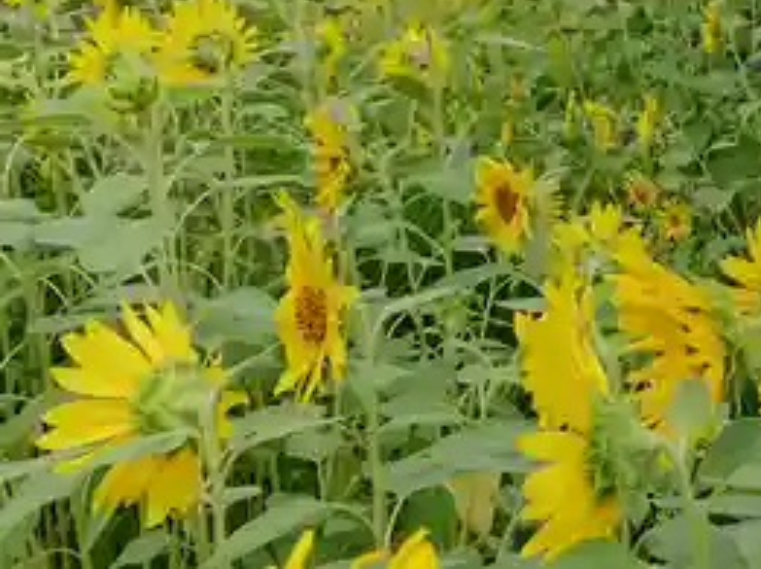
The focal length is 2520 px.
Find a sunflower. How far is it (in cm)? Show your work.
Location: (138, 407)
Edge pixels: (126, 307), (153, 526)
Size in the image = sqrt((153 - 126)**2 + (526 - 307)**2) = 221 px
Physical size ~ 20.7 cm
Depth = focal length * physical size / size in the image = 2520 * 20.7 / 221 = 236.0 cm
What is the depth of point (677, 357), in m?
2.352
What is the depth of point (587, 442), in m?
2.284
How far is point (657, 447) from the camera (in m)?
2.275
